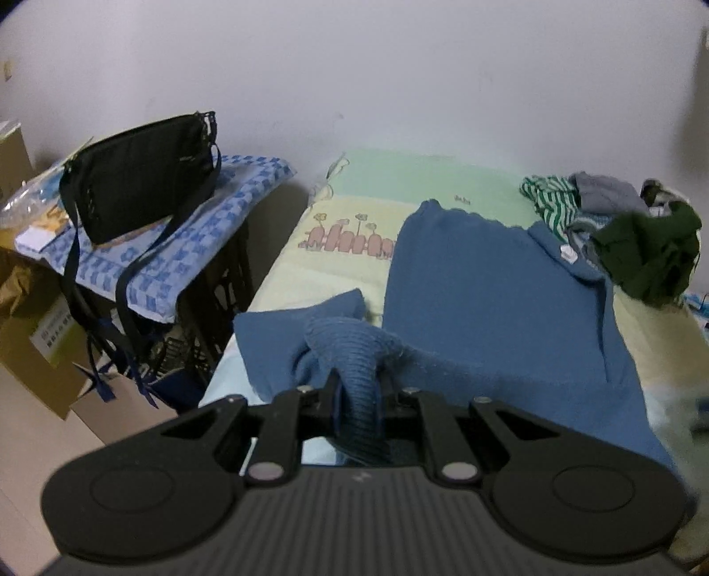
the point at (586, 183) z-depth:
52.3 cm
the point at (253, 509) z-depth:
4.7 cm
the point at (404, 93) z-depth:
60.2 cm
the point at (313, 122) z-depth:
67.4 cm
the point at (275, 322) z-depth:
28.6 cm
